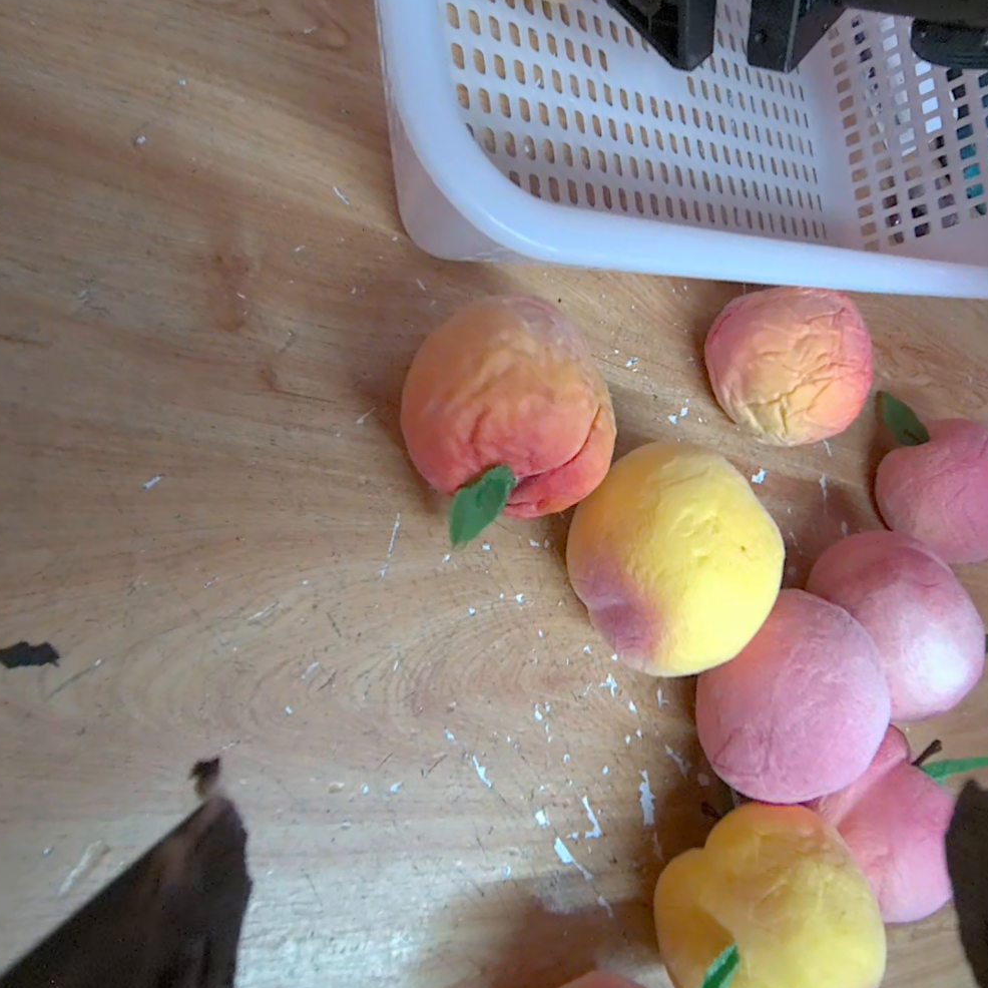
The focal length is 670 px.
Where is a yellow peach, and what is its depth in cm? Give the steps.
Pixel: (672, 533)
Edges: (590, 617), (759, 501)
Apparent size = √((759 − 590)² + (617 − 501)²) = 205 px
Actual size ≈ 7.1 cm
Depth = focal length × actual size / apparent size = 670 × 7.1 / 205 = 23.2 cm
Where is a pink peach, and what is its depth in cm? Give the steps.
Pixel: (786, 350)
Edges: (706, 366), (871, 366)
Apparent size = 871 − 706 = 165 px
Actual size ≈ 6.9 cm
Depth = focal length × actual size / apparent size = 670 × 6.9 / 165 = 28.0 cm
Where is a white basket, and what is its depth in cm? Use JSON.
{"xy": [866, 174], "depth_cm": 40.3}
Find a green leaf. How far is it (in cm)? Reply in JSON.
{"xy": [485, 496], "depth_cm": 21.5}
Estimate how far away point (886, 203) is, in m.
0.394
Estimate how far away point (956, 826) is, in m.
0.089
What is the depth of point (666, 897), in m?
0.254
